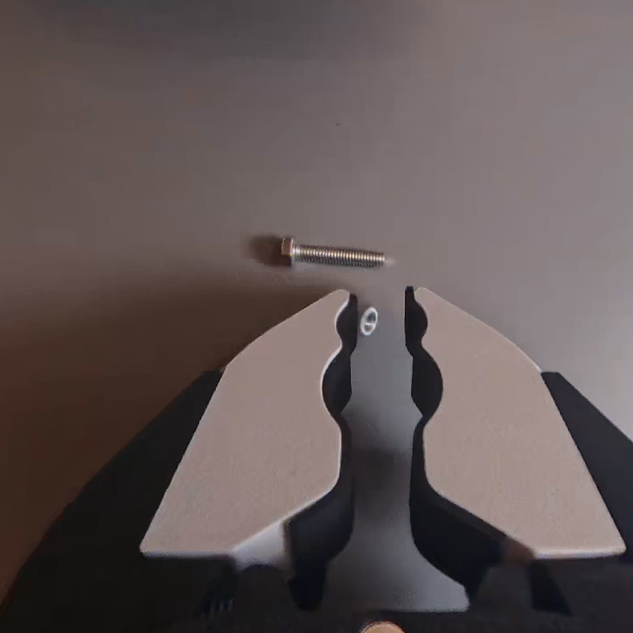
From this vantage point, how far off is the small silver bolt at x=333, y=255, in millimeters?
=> roughly 165 mm
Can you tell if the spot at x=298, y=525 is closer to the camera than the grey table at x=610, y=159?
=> yes
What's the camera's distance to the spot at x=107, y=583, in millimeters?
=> roughly 63 mm
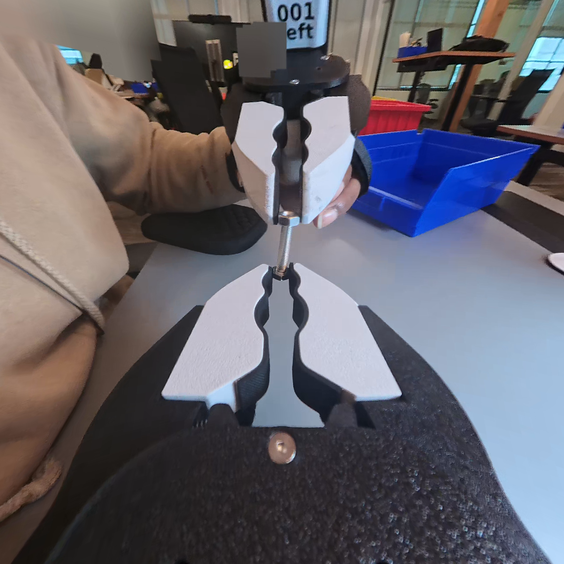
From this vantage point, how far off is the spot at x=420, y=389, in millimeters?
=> roughly 65 mm
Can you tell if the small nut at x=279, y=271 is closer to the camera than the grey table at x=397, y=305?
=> yes
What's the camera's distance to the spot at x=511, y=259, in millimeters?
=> roughly 322 mm
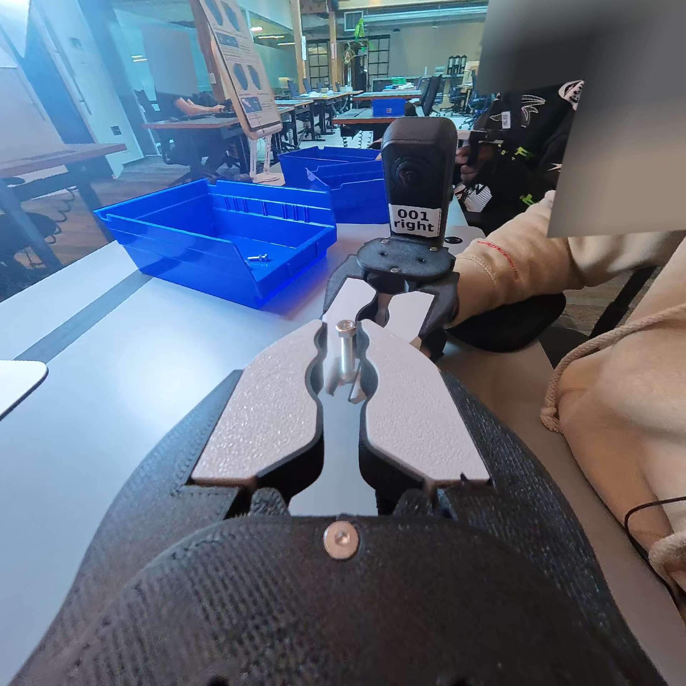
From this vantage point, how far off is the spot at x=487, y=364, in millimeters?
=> roughly 310 mm
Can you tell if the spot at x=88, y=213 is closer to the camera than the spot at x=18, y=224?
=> no
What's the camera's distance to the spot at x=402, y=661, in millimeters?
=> roughly 38 mm
